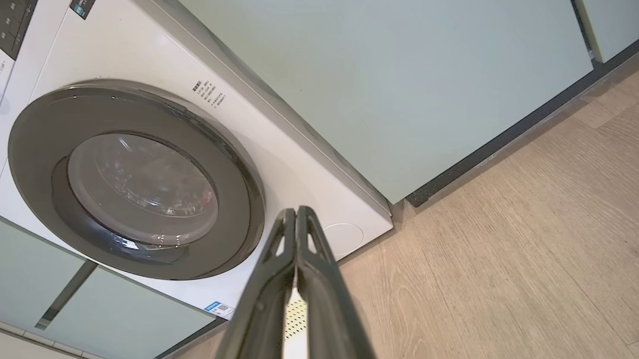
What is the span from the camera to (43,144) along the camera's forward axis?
447mm

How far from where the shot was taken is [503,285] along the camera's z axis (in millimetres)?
501

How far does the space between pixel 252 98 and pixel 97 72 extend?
245mm

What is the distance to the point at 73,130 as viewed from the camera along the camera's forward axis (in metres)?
0.443

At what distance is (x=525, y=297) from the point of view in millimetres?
470

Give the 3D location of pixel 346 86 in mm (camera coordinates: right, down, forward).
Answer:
(44, -154, 483)

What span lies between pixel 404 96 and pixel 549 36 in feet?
0.797

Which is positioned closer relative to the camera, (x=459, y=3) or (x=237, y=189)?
(x=459, y=3)

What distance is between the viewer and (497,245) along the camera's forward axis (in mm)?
546

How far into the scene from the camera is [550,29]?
0.466 m

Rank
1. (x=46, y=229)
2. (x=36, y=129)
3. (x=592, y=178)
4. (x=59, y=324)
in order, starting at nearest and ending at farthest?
(x=36, y=129) → (x=592, y=178) → (x=46, y=229) → (x=59, y=324)

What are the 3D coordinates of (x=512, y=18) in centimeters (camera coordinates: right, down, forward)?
(29.6, -24.7, 45.0)

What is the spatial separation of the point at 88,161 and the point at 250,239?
35.7 cm

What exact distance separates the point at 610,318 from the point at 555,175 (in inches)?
9.84

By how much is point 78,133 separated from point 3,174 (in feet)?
0.768

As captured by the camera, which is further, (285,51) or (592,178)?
(592,178)

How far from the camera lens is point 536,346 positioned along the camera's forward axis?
1.398 feet

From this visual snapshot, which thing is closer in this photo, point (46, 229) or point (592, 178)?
point (592, 178)

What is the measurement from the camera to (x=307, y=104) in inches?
19.42

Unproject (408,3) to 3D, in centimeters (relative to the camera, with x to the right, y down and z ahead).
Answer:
(13.0, -25.6, 42.1)

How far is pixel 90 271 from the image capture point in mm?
714

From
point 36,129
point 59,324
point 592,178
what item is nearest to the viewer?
point 36,129

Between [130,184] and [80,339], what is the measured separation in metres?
0.810
